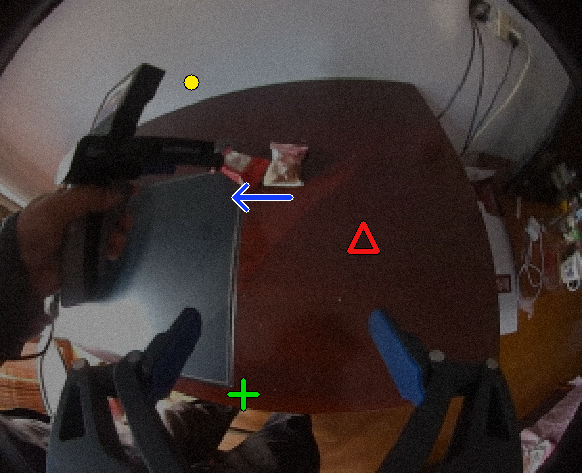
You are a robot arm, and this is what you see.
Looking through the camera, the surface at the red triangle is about 25 cm away.
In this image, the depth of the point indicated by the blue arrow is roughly 31 cm.
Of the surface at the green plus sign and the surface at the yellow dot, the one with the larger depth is the surface at the yellow dot.
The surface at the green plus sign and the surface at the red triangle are 23 cm apart.
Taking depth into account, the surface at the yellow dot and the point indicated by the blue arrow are 36 cm apart.
